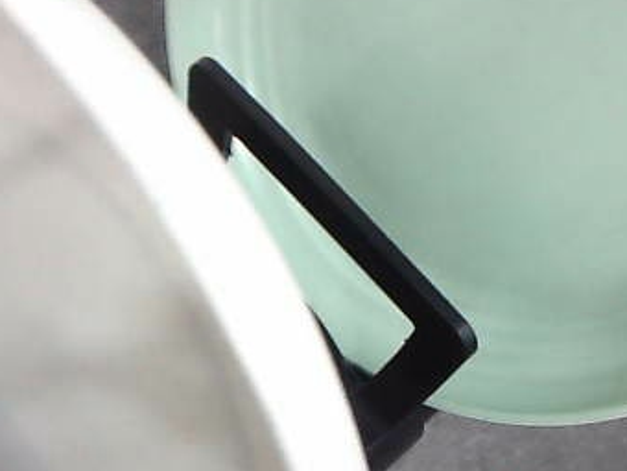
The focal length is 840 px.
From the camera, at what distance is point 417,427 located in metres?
0.264

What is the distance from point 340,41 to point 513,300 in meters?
0.095

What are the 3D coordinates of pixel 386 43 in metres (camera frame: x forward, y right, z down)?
(0.256, 0.022, -0.057)

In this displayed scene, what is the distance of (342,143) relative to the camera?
0.882ft

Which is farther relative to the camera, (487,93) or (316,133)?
(316,133)

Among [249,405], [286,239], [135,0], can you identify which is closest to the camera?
[249,405]

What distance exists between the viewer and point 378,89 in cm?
26.0

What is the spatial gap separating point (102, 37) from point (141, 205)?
44 mm

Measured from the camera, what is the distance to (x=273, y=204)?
27.2cm

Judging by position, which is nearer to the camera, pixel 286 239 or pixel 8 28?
pixel 8 28

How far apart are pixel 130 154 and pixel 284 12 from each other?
7.66 inches

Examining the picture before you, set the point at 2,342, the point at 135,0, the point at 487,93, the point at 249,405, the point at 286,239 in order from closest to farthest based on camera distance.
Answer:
1. the point at 249,405
2. the point at 2,342
3. the point at 487,93
4. the point at 286,239
5. the point at 135,0

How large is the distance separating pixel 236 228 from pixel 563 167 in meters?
0.164

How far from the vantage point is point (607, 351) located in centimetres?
22.7

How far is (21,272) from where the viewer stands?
0.153 m

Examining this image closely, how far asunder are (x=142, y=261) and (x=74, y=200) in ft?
0.052

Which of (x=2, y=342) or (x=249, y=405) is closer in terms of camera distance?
(x=249, y=405)

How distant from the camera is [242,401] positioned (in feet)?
0.437

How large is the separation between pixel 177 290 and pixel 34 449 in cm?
5.5

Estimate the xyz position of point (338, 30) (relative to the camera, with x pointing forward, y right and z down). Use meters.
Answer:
(0.263, 0.008, -0.062)

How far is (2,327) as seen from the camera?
0.525 feet

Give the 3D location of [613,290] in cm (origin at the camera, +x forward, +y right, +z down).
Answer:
(22.7, 8.3, 1.5)

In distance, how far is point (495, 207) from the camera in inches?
9.65
